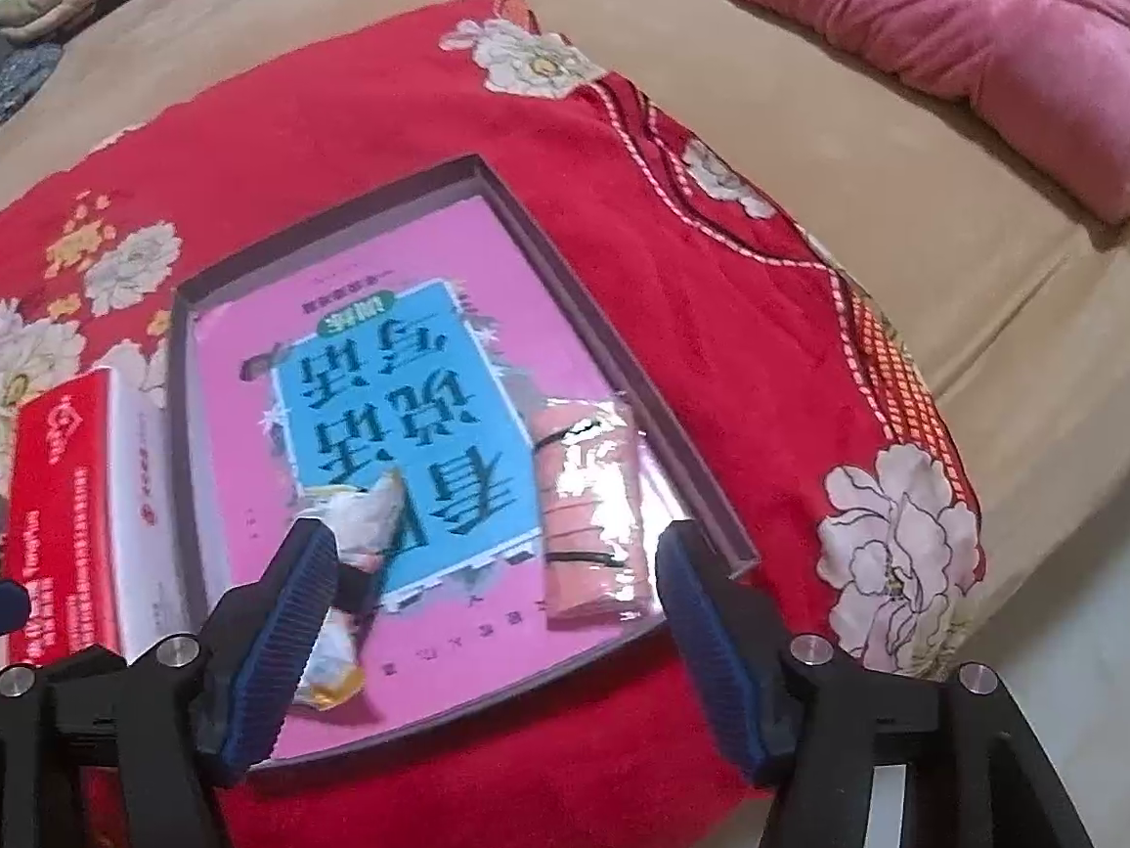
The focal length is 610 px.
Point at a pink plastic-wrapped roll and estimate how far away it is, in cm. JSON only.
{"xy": [586, 442], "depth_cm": 25.4}
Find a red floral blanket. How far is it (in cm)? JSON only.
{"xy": [553, 799], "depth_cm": 19.2}
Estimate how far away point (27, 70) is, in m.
1.06
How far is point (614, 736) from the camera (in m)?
0.20
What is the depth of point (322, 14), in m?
0.71
